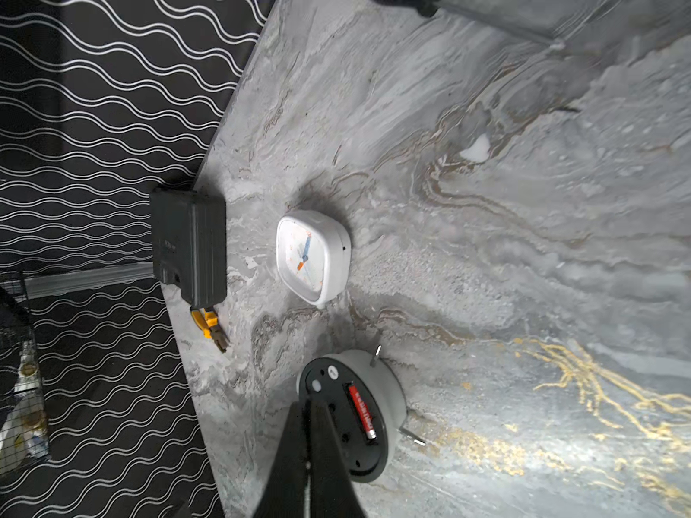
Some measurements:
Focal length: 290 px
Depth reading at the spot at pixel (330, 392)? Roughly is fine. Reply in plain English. About 31 cm.
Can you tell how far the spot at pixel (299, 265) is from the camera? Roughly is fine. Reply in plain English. The spot at pixel (299, 265) sits about 35 cm away.
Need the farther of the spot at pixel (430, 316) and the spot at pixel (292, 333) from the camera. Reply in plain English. The spot at pixel (292, 333), it's more distant.
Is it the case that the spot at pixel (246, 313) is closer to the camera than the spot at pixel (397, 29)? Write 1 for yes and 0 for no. 0
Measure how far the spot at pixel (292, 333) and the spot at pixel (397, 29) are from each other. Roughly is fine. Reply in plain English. approx 36 cm
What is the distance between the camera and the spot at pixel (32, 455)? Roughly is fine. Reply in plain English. Approximately 47 cm.
